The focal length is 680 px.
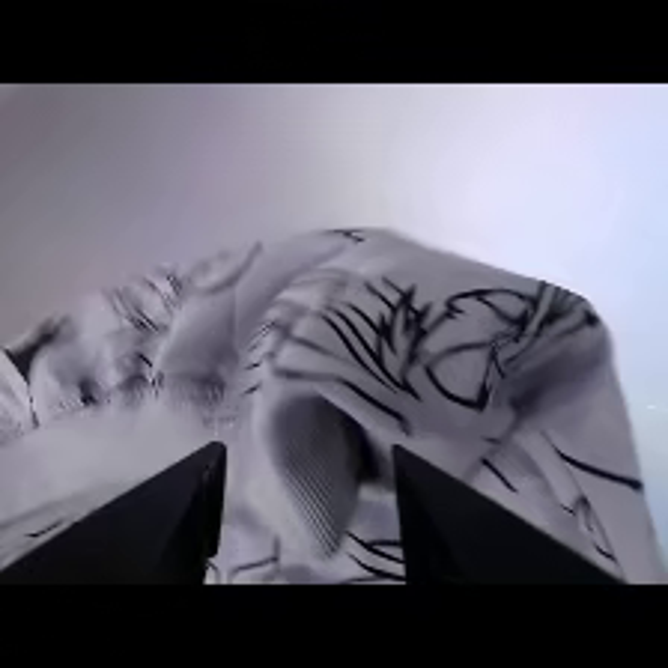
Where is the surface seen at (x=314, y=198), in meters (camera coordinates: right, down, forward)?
(0.011, -0.080, 0.318)

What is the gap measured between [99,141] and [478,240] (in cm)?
23.6

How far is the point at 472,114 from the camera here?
273 mm

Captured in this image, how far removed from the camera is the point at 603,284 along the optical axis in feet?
0.825

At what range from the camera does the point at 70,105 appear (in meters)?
0.408

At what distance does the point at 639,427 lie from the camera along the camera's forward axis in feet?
0.817

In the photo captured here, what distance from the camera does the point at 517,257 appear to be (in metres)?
0.268

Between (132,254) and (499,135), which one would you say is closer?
(499,135)

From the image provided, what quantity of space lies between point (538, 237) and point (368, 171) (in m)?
0.080

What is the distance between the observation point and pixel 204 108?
1.149 feet

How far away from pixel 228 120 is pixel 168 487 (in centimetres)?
23.6

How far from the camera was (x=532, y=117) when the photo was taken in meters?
0.260

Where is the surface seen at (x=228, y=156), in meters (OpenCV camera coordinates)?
(-0.032, -0.108, 0.344)

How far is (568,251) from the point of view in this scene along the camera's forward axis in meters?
0.257

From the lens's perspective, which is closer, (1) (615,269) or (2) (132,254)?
(1) (615,269)

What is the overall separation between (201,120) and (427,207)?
5.36 inches

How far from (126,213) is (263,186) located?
0.098m

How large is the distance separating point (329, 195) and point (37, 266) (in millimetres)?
222

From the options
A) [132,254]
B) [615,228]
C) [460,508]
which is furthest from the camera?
[132,254]

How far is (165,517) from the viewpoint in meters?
0.149

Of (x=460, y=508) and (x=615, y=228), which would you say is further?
(x=615, y=228)

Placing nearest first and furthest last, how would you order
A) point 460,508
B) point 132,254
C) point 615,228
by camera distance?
point 460,508 → point 615,228 → point 132,254

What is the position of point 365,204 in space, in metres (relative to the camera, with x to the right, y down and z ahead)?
(0.033, -0.074, 0.303)
